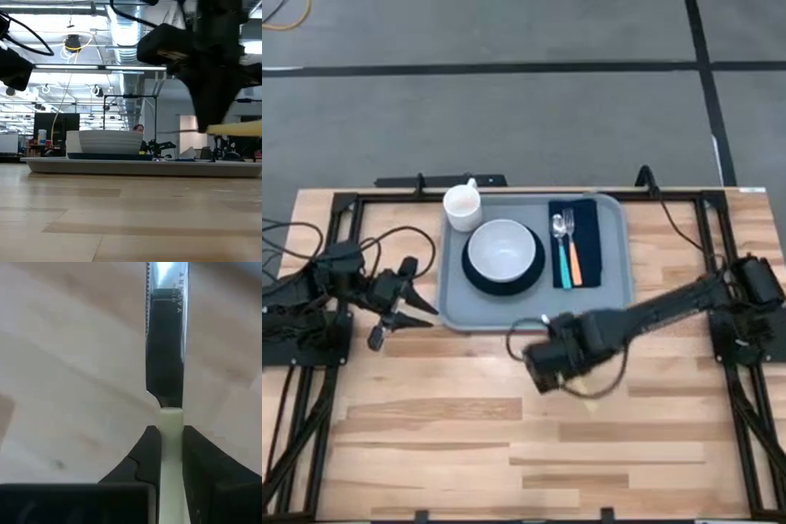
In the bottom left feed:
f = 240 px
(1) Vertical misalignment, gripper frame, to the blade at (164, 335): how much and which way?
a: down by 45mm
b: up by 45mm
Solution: b
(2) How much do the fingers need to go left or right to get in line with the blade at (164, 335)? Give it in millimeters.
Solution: Left by 3mm.
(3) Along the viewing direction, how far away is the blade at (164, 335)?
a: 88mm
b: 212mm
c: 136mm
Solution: a
